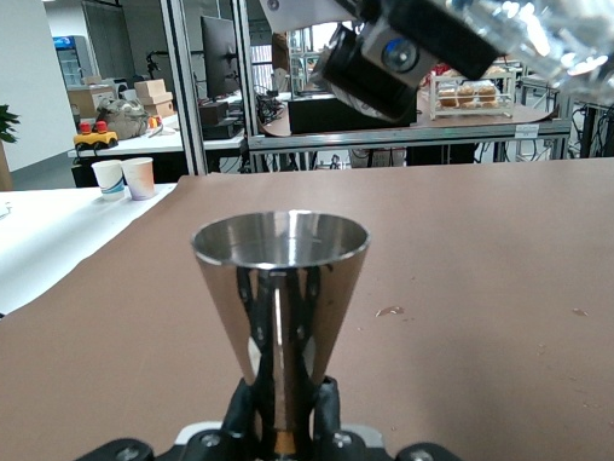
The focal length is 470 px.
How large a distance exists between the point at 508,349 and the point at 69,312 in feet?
1.687

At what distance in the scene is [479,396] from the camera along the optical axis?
390 mm

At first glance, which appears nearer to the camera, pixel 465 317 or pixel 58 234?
pixel 465 317

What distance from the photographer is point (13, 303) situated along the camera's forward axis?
638mm

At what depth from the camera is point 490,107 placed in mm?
1879

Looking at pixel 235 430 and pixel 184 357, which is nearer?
pixel 235 430

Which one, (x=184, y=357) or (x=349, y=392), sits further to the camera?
(x=184, y=357)

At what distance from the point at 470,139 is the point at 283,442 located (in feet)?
5.704

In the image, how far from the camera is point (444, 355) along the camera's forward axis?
0.449 meters

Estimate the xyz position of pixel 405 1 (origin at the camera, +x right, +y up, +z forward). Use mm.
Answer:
(38, 88, 182)

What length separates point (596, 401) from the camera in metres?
0.373

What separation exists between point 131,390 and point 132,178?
2.457 feet

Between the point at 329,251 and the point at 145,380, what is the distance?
0.372m

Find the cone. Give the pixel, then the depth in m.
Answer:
(279, 300), 0.110 m

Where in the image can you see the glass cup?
[555, 4]

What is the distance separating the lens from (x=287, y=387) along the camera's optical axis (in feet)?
0.409

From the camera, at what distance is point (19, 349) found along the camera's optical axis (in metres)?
0.517

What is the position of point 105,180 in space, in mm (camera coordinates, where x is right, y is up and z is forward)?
(-480, 118, 1128)

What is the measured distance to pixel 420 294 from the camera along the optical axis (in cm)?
56.4
